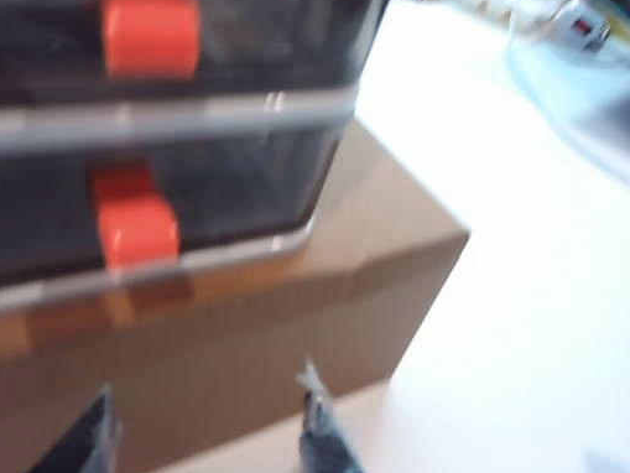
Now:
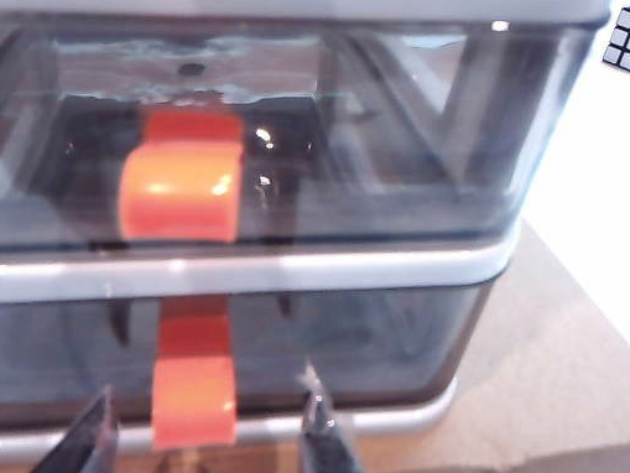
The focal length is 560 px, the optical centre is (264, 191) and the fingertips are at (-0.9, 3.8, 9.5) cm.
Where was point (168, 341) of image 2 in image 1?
[106, 190]
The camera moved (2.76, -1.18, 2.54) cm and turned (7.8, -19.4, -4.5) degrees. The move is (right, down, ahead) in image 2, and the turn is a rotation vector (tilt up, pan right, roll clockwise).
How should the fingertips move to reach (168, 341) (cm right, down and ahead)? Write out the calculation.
Match in image 1: (106, 190)
Lens distortion: small
Without the rotation = (106, 190) rotated by (-7.8, 19.4, 4.5) degrees = (297, 261)
Disparity in x = 297 - 168 = 129 px
Pixels from centre = 297 - 264 = 33 px
Depth = (focal length · move right - pixels from centre · move ahead) / disparity = (560 · 2.76 - 33 · 2.54) / 129 = (1545.6 - 83.82) / 129 = 1461.78 / 129 = 11.3 cm
Right of the camera = (x - centre x) · depth / focal length = (168 - 264) · 11.3 / 560 = -1.9 cm
Down from the camera = (y - centre y) · depth / focal length = (341 - 191) · 11.3 / 560 = 3.0 cm
Offset = (right, down, depth) - fingertips = (-1.9, 3.0, 11.3) - (-0.9, 3.8, 9.5) = (-1.0, -0.8, 1.8) cm
Would the fingertips close on that exact spot? no
